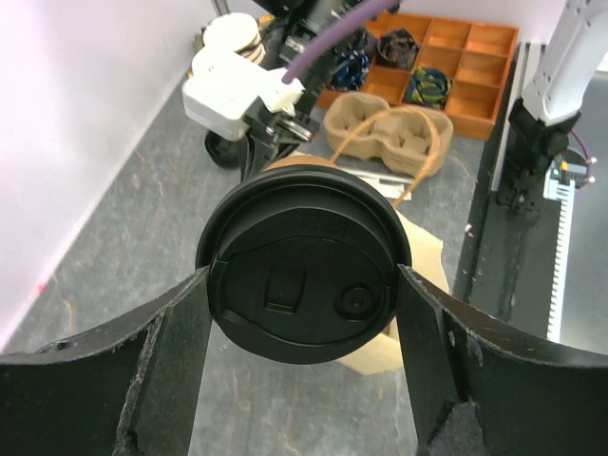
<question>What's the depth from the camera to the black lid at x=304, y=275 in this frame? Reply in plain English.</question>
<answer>13.8 cm, roughly.</answer>
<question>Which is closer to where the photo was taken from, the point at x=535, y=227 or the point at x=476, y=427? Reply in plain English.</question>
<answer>That's the point at x=476, y=427.</answer>
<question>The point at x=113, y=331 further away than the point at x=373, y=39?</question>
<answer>no</answer>
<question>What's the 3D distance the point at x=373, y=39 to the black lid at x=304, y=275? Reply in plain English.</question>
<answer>It comes to 76.1 cm.</answer>
